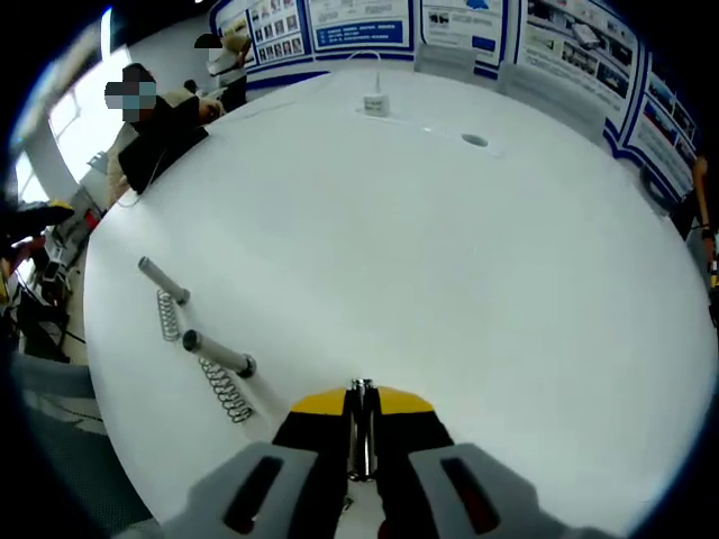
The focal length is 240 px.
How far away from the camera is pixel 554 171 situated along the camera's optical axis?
9.88 inches

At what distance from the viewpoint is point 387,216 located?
7.88 inches

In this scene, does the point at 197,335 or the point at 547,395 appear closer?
the point at 197,335

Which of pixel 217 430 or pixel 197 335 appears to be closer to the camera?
pixel 197 335

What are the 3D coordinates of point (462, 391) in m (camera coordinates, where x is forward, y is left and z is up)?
(0.123, -0.060, -0.069)

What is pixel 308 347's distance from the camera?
5.66 inches

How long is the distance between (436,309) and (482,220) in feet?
0.342

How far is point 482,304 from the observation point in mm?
151

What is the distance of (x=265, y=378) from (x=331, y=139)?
0.305 m

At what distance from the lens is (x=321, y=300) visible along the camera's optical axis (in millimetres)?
161

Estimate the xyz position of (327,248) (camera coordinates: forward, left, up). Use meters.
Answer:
(0.185, 0.029, 0.023)

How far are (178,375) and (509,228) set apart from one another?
1.029ft

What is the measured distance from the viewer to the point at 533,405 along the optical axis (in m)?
0.109

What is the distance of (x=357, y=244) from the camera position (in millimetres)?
185

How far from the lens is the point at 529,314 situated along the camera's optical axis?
5.64 inches

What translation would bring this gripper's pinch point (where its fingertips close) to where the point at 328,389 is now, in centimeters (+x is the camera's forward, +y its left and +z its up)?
(0.4, 2.5, -0.5)

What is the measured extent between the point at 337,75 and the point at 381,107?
58.1 centimetres

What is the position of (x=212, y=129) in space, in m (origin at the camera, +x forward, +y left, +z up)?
(0.436, 0.397, 0.391)

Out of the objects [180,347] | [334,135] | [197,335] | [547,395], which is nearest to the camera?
[197,335]

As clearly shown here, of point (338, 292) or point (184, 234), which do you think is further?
point (184, 234)

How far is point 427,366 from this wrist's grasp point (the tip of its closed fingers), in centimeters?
3.6

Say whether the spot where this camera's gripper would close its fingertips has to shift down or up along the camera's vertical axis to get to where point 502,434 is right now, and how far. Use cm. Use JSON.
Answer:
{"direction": "down", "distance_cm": 3.5}

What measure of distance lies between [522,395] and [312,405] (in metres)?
0.130

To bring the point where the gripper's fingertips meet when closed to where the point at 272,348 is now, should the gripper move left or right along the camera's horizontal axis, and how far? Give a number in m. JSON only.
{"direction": "left", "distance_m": 0.065}

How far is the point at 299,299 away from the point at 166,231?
0.230 meters

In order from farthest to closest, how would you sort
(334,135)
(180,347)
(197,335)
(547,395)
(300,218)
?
(334,135) > (300,218) > (180,347) > (547,395) > (197,335)

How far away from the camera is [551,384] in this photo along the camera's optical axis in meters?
0.114
